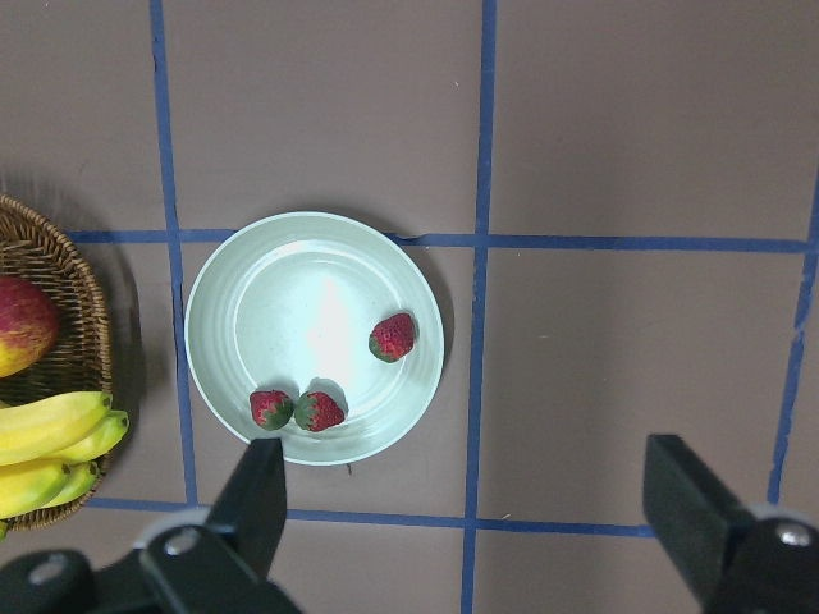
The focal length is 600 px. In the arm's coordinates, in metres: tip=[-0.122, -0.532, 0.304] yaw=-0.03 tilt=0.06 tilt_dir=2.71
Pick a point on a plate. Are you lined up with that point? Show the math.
Plate: at (288, 299)
Where the gripper would land: (465, 284)
Gap right in the picture ≈ -0.137 m
Gap up in the picture ≈ -0.010 m
Picture right, in the arm's axes = (cos(yaw), sin(yaw)) = (cos(-0.03), sin(-0.03)) = (1.000, -0.030)
Picture up, in the arm's axes = (-sin(yaw), cos(yaw)) = (0.030, 1.000)
Move = gap right × picture right + gap up × picture up = -0.137 × (1.000, -0.030) + (-0.010) × (0.030, 1.000) = (-0.137, -0.006) m
Target = tip + move = (-0.122, -0.532) + (-0.137, -0.006) = (-0.259, -0.538) m
Length of the move = √((-0.137)² + (-0.006)²) = 0.137 m
Lined up (within 0.02 m)? 0.137 ≥ 0.02, so no
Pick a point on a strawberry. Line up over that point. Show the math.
Strawberry: at (390, 338)
Where the gripper would land: (465, 284)
Gap right in the picture ≈ -0.054 m
Gap up in the picture ≈ -0.035 m
Picture right, in the arm's axes = (cos(yaw), sin(yaw)) = (cos(-0.03), sin(-0.03)) = (1.000, -0.030)
Picture up, in the arm's axes = (-sin(yaw), cos(yaw)) = (0.030, 1.000)
Move = gap right × picture right + gap up × picture up = -0.054 × (1.000, -0.030) + (-0.035) × (0.030, 1.000) = (-0.055, -0.033) m
Target = tip + move = (-0.122, -0.532) + (-0.055, -0.033) = (-0.177, -0.565) m
Length of the move = √((-0.055)² + (-0.033)²) = 0.064 m
Already lined up (within 0.02 m)? 0.064 ≥ 0.02, so no
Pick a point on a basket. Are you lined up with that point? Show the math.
Basket: at (39, 255)
Where the gripper would land: (465, 284)
Gap right in the picture ≈ -0.333 m
Gap up in the picture ≈ 0.026 m
Picture right, in the arm's axes = (cos(yaw), sin(yaw)) = (cos(-0.03), sin(-0.03)) = (1.000, -0.030)
Picture up, in the arm's axes = (-sin(yaw), cos(yaw)) = (0.030, 1.000)
Move = gap right × picture right + gap up × picture up = -0.333 × (1.000, -0.030) + 0.026 × (0.030, 1.000) = (-0.332, 0.036) m
Target = tip + move = (-0.122, -0.532) + (-0.332, 0.036) = (-0.454, -0.496) m
Length of the move = √((-0.332)² + 0.036²) = 0.334 m
Lined up (within 0.02 m)? 0.334 ≥ 0.02, so no
